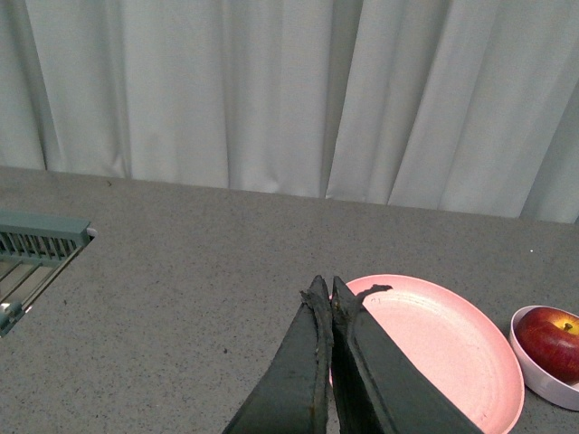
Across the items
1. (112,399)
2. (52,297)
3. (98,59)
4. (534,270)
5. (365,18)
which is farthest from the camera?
(98,59)

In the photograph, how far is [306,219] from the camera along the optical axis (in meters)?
0.670

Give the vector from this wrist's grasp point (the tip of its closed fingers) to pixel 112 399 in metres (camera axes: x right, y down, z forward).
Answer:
(-0.191, 0.162, 0.264)

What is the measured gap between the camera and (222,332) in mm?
442

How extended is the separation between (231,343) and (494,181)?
575 millimetres

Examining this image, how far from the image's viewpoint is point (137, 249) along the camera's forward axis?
57.1cm

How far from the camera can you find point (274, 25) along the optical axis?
0.581m

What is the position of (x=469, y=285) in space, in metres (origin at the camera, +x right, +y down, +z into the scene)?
(0.274, 0.095, 0.545)

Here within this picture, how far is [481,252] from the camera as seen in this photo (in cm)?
62.0

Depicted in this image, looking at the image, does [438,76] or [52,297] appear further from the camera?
[438,76]

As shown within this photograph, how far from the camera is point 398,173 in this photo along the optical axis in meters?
0.688

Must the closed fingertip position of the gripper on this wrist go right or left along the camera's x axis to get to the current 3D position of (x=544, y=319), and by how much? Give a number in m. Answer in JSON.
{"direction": "right", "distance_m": 0.276}

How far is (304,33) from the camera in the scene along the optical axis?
57.8 cm

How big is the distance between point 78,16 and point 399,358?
0.753 metres

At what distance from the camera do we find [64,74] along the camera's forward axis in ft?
2.137

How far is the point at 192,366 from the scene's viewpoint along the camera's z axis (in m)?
0.401

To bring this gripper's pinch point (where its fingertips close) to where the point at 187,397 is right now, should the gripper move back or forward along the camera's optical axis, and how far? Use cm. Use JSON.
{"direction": "forward", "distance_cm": 26.9}

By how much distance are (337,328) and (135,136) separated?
735 mm

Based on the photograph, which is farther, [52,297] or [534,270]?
[534,270]

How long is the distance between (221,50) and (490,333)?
58.9cm

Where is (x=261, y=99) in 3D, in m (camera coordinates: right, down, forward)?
(-0.050, -0.222, 0.652)

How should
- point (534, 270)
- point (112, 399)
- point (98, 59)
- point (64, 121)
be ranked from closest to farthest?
point (112, 399), point (534, 270), point (98, 59), point (64, 121)

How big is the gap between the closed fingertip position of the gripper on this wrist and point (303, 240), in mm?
510

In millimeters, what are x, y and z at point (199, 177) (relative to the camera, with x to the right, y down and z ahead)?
(-186, -94, 750)

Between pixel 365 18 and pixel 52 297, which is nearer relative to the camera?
pixel 52 297

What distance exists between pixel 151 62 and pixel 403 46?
0.430m

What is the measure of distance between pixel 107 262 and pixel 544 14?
758 mm
